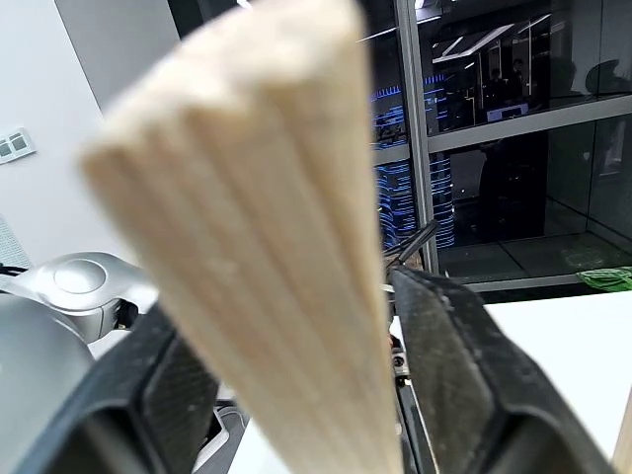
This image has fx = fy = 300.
Measured from the camera, the spot at pixel (106, 288) is 10.7 inches away.
Measured from the camera, the spot at pixel (263, 161) is 2.2 inches away.
Measured from the camera, the spot at pixel (85, 272) is 10.7 inches away.
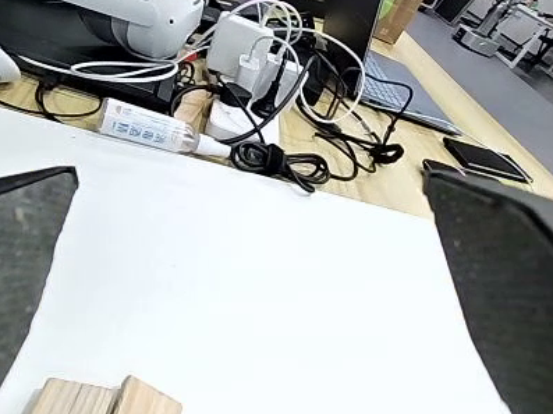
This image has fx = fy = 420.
Measured from the camera, the spot at pixel (238, 55) is 21.3 inches away.
Measured from the camera, the spot at pixel (138, 96) is 17.9 inches away.
Measured from the camera, the spot at pixel (10, 135) is 13.8 inches away.
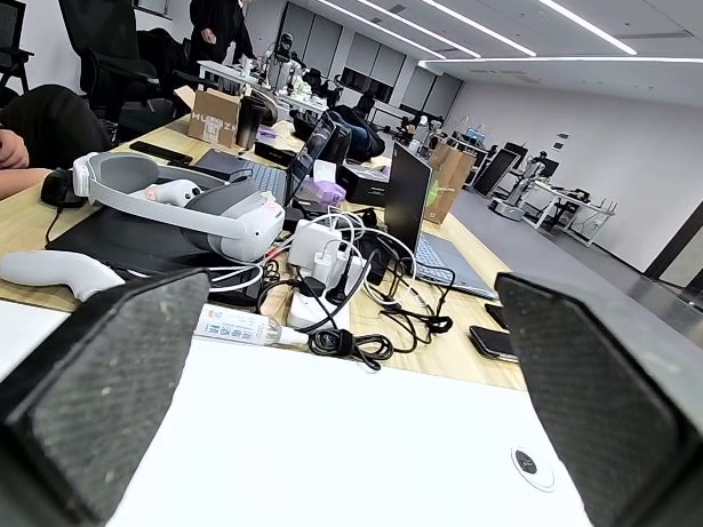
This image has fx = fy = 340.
Measured from the camera, the spot at pixel (160, 129) is 42.7 inches away.
Measured from the camera, the spot at pixel (316, 465) is 12.7 inches away.
Measured from the camera, the spot at pixel (277, 138) is 61.0 inches away.
